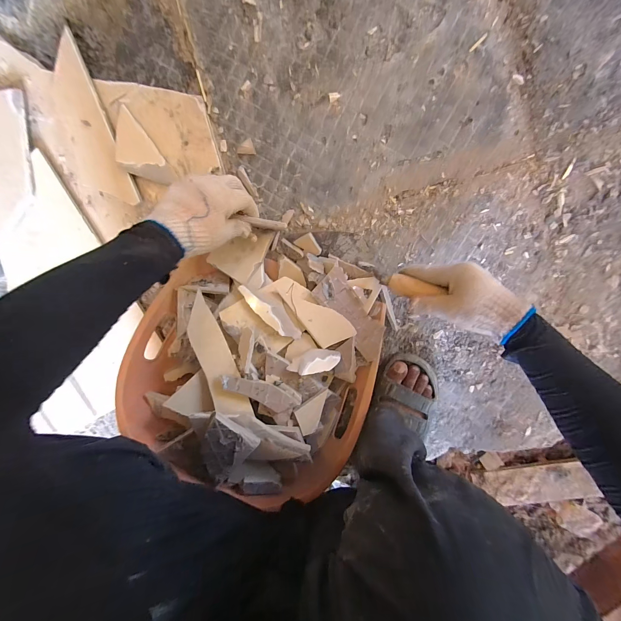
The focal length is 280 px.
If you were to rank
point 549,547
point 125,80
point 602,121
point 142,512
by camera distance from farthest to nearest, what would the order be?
point 549,547 > point 125,80 > point 602,121 > point 142,512

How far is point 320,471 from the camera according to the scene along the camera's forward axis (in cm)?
43.6

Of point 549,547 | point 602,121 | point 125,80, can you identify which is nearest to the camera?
point 602,121

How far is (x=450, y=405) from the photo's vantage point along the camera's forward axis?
1.715 ft

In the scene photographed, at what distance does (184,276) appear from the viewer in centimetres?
51.0

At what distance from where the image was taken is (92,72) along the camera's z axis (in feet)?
1.624

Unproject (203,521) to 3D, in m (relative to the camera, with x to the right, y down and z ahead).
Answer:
(-0.126, 0.249, 0.325)

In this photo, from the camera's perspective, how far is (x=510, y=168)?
444 millimetres

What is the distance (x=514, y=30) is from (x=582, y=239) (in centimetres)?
33.4

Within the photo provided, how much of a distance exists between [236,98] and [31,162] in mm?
409

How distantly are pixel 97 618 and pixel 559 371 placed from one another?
50.5 centimetres

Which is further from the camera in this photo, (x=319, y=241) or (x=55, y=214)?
(x=55, y=214)

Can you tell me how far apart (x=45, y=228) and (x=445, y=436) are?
2.880 ft

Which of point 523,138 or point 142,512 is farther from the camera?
point 523,138

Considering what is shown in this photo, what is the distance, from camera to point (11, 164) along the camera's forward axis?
0.515 meters

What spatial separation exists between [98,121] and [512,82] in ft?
2.288

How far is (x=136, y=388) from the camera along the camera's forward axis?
0.469 metres

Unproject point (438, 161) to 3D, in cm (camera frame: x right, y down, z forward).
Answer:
(21.2, -24.6, 45.6)

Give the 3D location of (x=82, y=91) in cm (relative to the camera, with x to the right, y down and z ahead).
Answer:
(-41.1, -39.4, 49.6)

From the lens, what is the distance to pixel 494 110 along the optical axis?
0.432 m

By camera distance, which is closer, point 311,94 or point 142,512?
point 142,512

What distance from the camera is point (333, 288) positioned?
1.482 ft

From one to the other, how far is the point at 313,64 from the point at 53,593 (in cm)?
69.0
